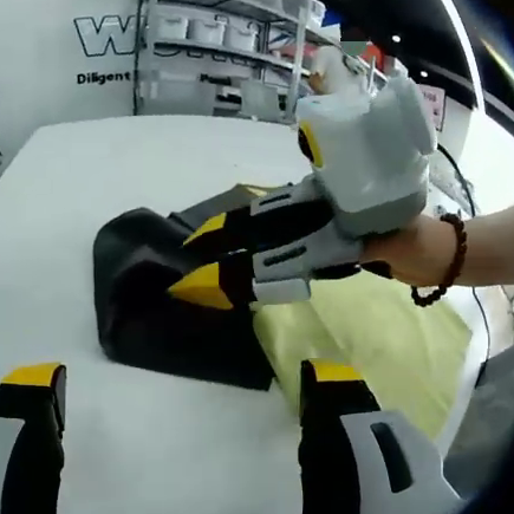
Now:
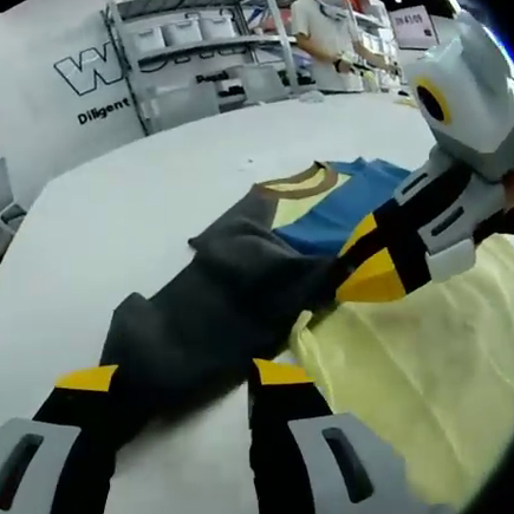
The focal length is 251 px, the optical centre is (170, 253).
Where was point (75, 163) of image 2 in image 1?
[58, 119]
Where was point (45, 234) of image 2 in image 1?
[42, 173]
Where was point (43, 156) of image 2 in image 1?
[31, 103]
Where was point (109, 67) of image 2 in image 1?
[124, 39]
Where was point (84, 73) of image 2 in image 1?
[99, 37]
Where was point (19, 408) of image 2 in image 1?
[14, 313]
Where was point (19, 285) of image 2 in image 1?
[14, 210]
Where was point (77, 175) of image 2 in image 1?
[72, 130]
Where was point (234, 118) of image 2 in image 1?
[228, 125]
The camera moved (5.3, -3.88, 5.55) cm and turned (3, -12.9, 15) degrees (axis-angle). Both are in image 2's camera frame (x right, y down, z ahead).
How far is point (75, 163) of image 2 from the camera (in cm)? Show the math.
Match in image 1: (58, 119)
Lens distortion: too large to triangulate
Depth ≈ 227.8 cm
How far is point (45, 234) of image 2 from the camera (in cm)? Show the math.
Match in image 1: (42, 173)
Lens distortion: too large to triangulate
Depth ≈ 41.8 cm
